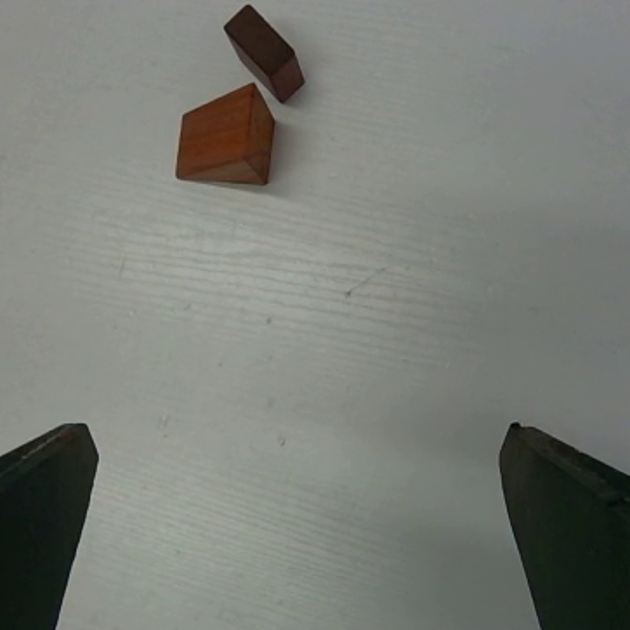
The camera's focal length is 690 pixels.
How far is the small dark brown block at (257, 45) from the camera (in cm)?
27.5
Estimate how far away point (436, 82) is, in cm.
28.5
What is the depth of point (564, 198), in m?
0.28
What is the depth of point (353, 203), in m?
0.29
